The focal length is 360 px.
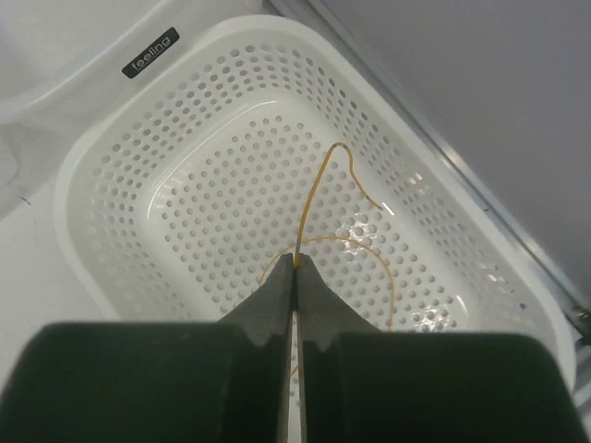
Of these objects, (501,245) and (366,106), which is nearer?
(501,245)

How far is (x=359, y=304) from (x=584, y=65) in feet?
0.733

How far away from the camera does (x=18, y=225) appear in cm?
35.0

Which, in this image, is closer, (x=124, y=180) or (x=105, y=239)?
(x=105, y=239)

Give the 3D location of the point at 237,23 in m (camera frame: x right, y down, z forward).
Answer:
(-0.042, -0.144, 0.257)

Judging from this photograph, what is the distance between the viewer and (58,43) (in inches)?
14.19

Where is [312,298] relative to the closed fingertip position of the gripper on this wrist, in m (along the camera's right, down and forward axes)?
(0.006, 0.002, -0.055)

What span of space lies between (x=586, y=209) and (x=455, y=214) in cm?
10.4

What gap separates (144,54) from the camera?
0.240 meters

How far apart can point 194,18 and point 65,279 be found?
27.0cm

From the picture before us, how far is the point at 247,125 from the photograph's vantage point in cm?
33.4

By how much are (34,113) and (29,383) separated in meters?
0.243

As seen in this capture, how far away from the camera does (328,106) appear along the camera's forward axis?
0.982ft

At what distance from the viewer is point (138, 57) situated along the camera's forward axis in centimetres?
23.8

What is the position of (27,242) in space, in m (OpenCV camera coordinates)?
(-0.266, 0.019, 0.349)

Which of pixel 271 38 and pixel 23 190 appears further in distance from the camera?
pixel 23 190

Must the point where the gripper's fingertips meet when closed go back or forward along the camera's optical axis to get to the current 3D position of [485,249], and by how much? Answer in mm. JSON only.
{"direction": "forward", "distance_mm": 95}

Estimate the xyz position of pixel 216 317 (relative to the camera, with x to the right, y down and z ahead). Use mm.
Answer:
(-72, 86, 323)

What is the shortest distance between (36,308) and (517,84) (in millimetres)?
450

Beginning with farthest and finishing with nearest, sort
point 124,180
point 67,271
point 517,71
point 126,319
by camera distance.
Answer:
point 67,271 → point 124,180 → point 126,319 → point 517,71

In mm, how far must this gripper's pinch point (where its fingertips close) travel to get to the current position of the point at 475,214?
146

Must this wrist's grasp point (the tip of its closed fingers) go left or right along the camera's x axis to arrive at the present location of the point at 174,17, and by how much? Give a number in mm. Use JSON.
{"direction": "left", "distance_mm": 77}

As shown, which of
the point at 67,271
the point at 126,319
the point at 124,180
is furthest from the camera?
the point at 67,271

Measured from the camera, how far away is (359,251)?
31.9 cm

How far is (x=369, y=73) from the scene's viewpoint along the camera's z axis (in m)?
0.337

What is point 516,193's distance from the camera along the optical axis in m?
0.313

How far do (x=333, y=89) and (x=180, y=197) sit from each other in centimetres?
16.9
